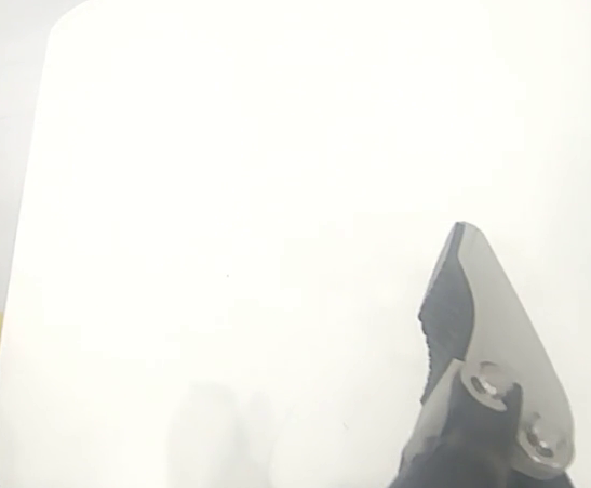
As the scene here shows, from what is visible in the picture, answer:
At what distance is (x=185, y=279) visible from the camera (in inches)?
11.24

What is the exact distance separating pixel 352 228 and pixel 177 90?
17.1 centimetres

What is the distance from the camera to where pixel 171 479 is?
0.23m

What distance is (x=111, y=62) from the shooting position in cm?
39.1

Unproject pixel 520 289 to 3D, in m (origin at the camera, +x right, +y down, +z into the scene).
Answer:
(0.107, 0.021, 0.274)

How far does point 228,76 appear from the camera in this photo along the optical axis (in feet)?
1.22

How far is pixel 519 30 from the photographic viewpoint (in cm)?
37.6

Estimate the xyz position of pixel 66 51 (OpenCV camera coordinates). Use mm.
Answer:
(-192, -163, 403)

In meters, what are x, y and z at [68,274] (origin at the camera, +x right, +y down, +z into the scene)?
(-0.132, 0.019, 0.289)

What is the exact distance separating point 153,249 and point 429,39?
0.800 ft

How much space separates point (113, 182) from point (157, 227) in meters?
0.05

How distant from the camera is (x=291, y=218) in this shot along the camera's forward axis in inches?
11.94

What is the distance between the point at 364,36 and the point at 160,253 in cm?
22.3

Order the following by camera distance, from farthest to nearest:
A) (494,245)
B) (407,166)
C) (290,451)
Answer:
1. (407,166)
2. (494,245)
3. (290,451)

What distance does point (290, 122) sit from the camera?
0.34 metres

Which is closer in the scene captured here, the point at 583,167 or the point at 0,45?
the point at 583,167

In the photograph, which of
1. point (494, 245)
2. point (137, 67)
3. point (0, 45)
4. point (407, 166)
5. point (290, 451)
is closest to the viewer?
point (290, 451)

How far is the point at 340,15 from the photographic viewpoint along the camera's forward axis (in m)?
0.40

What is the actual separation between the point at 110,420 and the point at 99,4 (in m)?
0.37

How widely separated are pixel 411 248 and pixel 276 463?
128 mm

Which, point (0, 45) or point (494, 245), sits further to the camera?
point (0, 45)

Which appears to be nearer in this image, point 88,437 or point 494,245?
point 88,437

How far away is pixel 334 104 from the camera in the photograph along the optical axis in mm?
350
